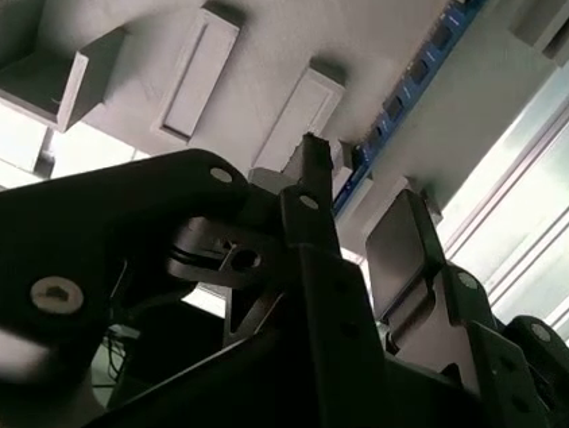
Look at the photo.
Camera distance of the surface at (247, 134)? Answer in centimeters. 24.0 centimeters
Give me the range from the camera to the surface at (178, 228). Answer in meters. 0.104 meters
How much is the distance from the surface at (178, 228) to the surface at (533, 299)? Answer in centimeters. 24.3 centimeters
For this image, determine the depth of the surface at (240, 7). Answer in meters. 0.214 meters
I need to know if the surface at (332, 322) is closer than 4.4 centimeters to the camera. no
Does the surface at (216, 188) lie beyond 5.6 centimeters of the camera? yes
